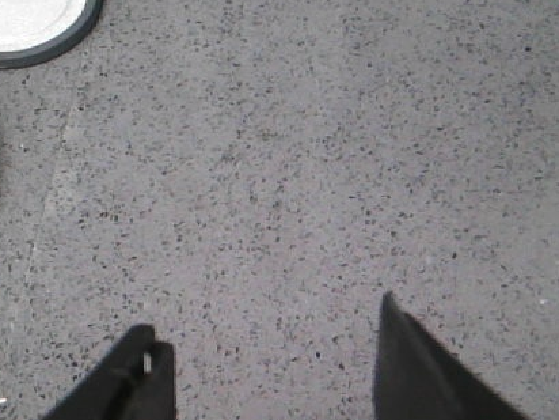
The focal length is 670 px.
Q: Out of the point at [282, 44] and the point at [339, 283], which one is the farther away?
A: That's the point at [282, 44].
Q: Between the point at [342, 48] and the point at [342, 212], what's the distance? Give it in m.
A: My estimate is 0.102 m.
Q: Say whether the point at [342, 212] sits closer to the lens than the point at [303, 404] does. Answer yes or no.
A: no
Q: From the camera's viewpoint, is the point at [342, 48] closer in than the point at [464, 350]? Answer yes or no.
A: no
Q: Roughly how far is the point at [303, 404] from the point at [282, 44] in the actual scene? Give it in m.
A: 0.191 m
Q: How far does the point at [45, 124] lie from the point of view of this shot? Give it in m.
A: Its depth is about 0.333 m.
